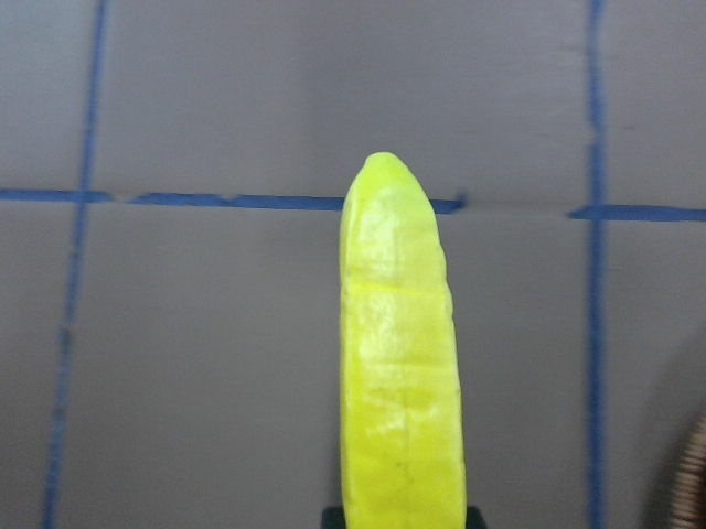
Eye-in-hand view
camera range to the spot at pixel 507,460	33 cm
depth of the spot at pixel 498,487	33 cm
measured distance the spot at pixel 507,460 to the spot at pixel 498,487	2 cm
relative depth the spot at pixel 19,38 wrt the spot at pixel 580,256	11 cm
the spot at pixel 461,181 camera distance	36 cm
the spot at pixel 318,19 vs the spot at pixel 586,194 farther	the spot at pixel 318,19
the spot at pixel 318,19 / the spot at pixel 19,38 distance	27 cm
Distance (the spot at pixel 580,256, the spot at pixel 461,181)	9 cm
